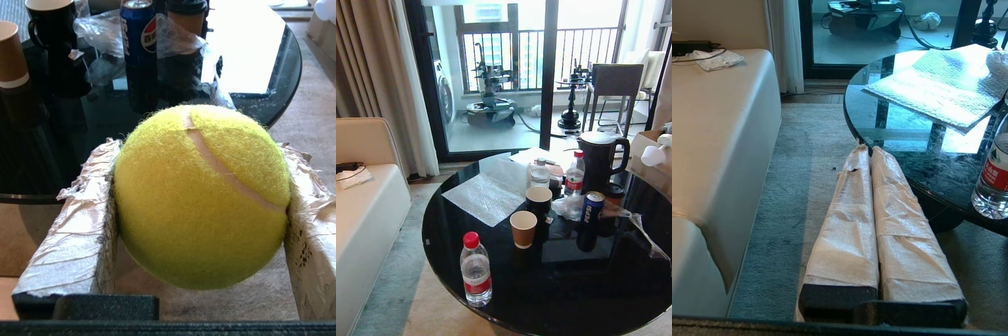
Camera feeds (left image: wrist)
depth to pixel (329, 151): 1059mm
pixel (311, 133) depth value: 1120mm
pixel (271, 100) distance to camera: 540mm
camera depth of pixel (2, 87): 562mm
